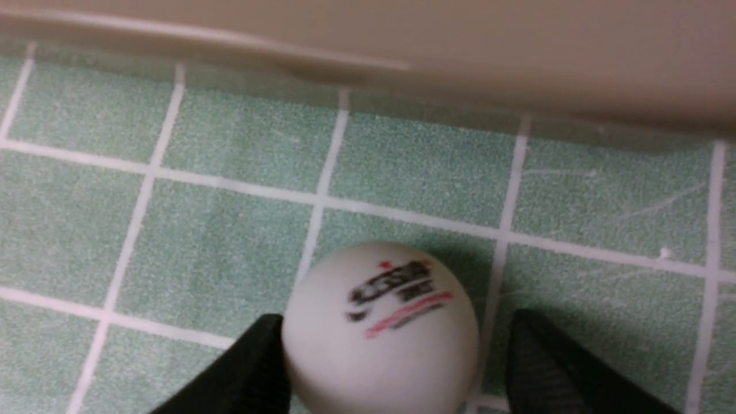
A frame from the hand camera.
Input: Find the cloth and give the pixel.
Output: Not visible.
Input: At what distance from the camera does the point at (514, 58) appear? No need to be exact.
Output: 9 centimeters.
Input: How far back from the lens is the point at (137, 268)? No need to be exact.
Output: 14 centimeters.
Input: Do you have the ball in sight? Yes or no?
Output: Yes.
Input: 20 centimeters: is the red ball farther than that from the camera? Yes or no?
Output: No red ball in this image.
